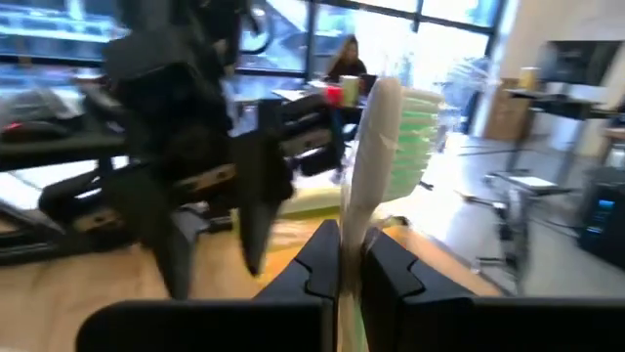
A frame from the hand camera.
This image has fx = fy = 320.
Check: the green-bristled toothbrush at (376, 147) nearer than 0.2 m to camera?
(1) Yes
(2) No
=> 1
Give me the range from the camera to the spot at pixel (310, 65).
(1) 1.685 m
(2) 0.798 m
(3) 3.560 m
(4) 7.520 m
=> 3
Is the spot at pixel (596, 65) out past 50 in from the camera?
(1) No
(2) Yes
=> 2
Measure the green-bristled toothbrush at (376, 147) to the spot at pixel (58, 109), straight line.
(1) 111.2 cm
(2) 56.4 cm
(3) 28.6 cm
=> 1
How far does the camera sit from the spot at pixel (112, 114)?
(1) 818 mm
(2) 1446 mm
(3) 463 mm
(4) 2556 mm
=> 1
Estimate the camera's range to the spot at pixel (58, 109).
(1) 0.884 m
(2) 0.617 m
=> 1
